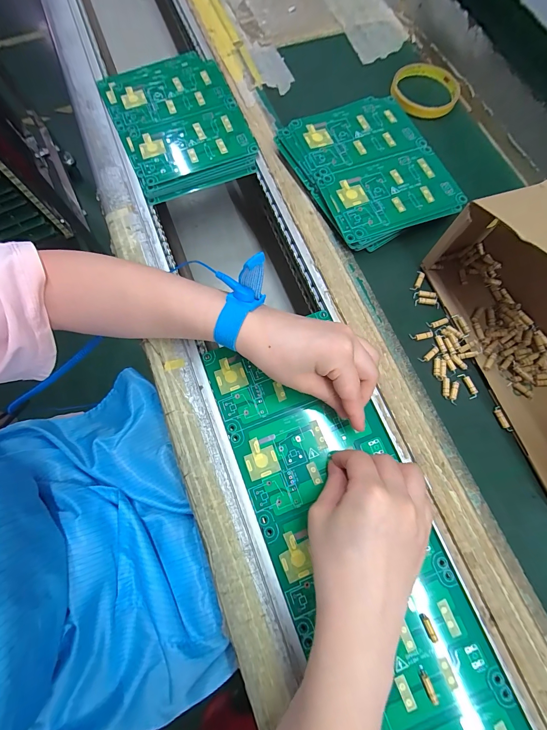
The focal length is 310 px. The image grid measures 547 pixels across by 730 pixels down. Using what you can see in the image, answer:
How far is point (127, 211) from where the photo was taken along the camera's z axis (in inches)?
13.52

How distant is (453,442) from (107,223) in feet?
1.360

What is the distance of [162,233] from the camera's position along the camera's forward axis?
354 mm

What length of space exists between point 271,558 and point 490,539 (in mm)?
181

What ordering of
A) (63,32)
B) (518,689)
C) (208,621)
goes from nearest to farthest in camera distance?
(518,689) → (208,621) → (63,32)

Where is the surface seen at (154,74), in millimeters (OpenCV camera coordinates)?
(-154, -376, 400)

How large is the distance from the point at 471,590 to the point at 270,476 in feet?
0.604

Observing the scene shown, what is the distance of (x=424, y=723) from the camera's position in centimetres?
23.1

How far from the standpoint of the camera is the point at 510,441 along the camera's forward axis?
276 mm

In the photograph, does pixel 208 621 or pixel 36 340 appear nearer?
pixel 36 340

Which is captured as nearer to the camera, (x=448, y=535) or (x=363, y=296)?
(x=448, y=535)

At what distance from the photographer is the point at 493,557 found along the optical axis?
25.1 centimetres

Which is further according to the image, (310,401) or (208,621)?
(208,621)

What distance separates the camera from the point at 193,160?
0.365m

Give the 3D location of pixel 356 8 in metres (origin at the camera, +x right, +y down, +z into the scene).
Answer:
(0.118, -0.505, 0.438)

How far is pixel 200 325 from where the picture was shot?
26.4 centimetres

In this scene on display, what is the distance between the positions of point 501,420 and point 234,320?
0.254 metres

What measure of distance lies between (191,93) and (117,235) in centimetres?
22.0

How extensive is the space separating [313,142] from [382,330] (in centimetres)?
22.2

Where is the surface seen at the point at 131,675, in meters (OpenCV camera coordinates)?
(-0.160, 0.351, 0.349)

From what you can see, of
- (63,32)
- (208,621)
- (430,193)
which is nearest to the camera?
(430,193)

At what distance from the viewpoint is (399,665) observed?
241mm

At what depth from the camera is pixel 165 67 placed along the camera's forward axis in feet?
1.300
